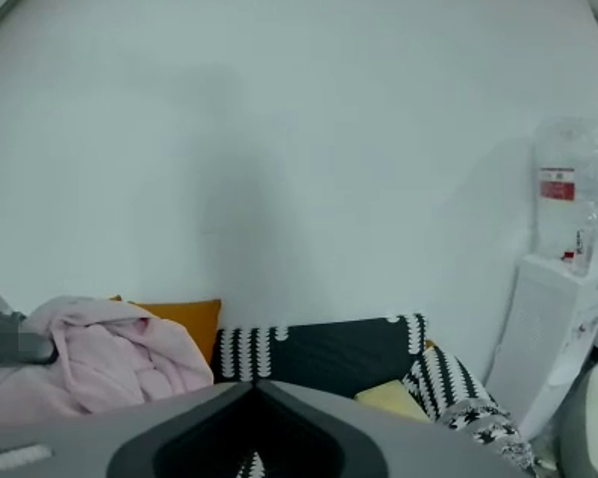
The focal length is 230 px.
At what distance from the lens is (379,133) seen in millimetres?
817

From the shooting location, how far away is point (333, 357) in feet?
2.704

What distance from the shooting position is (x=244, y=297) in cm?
86.3

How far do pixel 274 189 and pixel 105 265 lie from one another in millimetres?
828

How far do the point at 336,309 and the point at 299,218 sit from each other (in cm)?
38.8

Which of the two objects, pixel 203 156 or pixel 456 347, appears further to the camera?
pixel 456 347

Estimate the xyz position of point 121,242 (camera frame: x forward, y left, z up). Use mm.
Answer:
(799, 747, 7)

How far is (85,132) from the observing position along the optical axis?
730mm

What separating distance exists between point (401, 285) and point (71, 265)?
1.520m

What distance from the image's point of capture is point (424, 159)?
32.72 inches

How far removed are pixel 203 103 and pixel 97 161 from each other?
0.529 meters

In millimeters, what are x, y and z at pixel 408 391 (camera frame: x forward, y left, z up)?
(783, -467, -591)

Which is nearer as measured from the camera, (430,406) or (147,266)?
(430,406)

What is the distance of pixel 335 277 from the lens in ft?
2.870

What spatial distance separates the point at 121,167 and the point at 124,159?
3.4 cm

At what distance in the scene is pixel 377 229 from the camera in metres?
0.859

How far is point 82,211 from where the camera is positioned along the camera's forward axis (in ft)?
2.516

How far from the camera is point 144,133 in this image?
76.2 centimetres

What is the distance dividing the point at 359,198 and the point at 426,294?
47.9 cm

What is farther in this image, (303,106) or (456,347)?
(456,347)

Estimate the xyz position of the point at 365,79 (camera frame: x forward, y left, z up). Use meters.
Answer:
(0.789, -0.260, 0.591)
